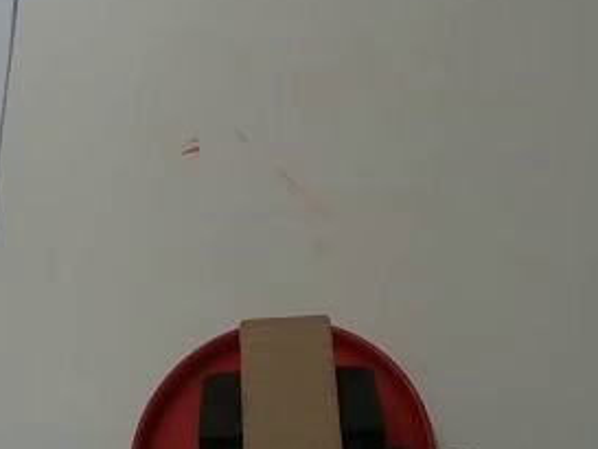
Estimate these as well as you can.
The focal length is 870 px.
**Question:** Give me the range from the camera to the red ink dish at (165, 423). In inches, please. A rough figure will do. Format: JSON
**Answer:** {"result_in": 7}

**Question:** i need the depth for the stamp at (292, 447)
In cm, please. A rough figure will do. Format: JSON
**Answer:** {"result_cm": 15}

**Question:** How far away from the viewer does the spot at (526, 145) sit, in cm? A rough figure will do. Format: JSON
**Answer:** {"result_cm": 22}

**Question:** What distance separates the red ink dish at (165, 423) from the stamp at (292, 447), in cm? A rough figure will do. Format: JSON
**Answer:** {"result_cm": 5}

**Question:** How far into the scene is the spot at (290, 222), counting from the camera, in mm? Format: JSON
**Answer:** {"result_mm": 220}

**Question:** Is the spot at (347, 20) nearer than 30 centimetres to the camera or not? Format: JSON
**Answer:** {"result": true}

